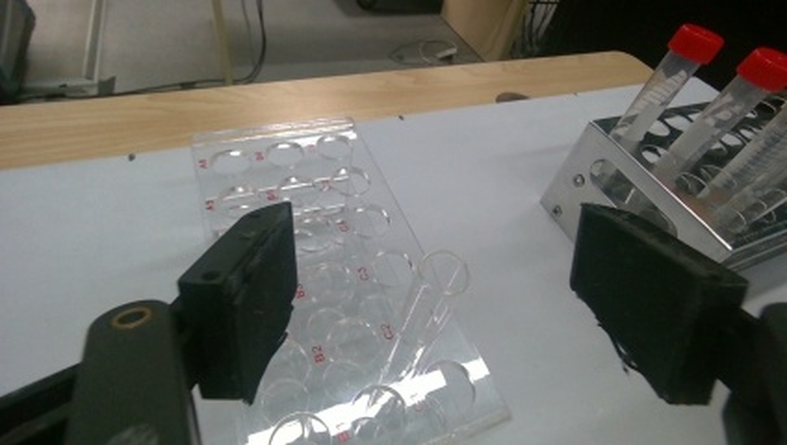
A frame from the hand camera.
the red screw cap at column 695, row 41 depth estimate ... 19.4 centimeters.
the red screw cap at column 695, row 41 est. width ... 2.1 centimeters.
